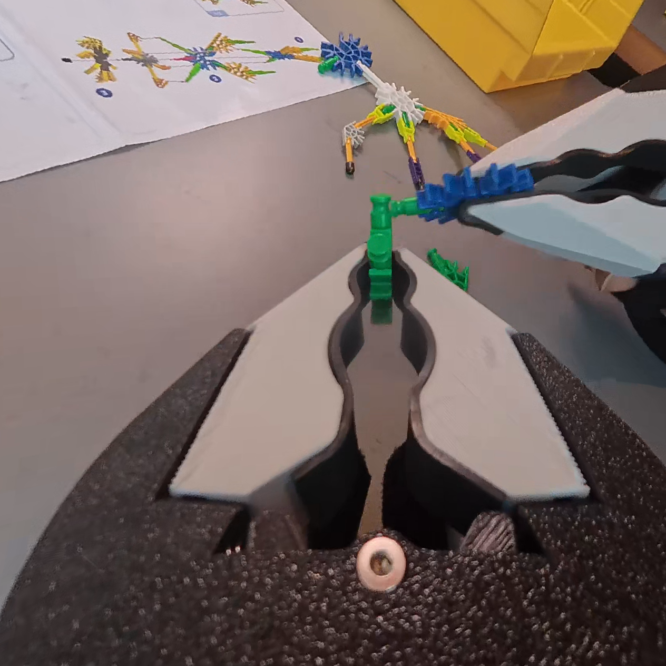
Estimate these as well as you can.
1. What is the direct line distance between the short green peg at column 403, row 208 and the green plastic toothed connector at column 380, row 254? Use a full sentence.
A string stretched from the short green peg at column 403, row 208 to the green plastic toothed connector at column 380, row 254 would measure 22 millimetres.
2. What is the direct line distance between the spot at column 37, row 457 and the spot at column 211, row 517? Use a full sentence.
A string stretched from the spot at column 37, row 457 to the spot at column 211, row 517 would measure 109 millimetres.
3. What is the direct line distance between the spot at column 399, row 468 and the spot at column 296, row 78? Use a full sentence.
A string stretched from the spot at column 399, row 468 to the spot at column 296, row 78 would measure 252 millimetres.
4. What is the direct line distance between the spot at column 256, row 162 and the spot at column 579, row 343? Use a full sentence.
A string stretched from the spot at column 256, row 162 to the spot at column 579, row 343 would measure 219 millimetres.
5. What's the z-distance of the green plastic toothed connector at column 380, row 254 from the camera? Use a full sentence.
The distance between the lens and the green plastic toothed connector at column 380, row 254 is 120 millimetres.
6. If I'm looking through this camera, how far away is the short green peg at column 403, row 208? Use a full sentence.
The camera is separated from the short green peg at column 403, row 208 by 131 millimetres.
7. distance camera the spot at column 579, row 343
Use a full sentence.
Along the camera's viewing axis, the spot at column 579, row 343 is 246 millimetres out.
